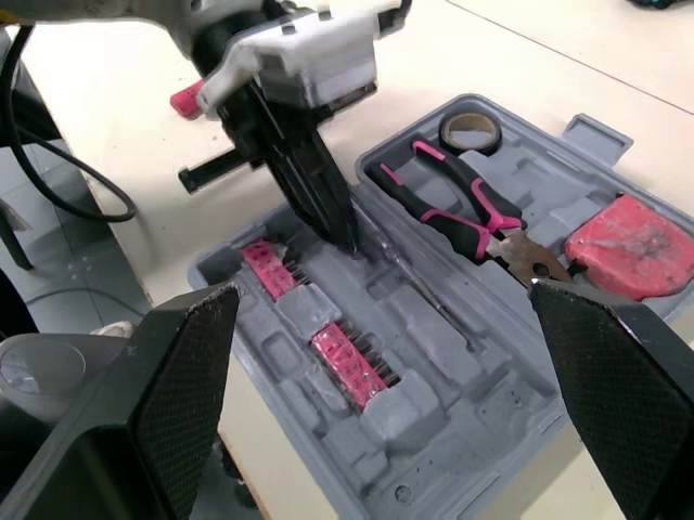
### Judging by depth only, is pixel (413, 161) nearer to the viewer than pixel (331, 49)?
No

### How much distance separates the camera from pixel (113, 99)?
~40.7 centimeters

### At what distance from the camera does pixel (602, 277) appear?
~22.7 centimeters

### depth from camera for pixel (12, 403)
~28.7 centimeters

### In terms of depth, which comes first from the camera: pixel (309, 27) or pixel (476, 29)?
Pixel (309, 27)

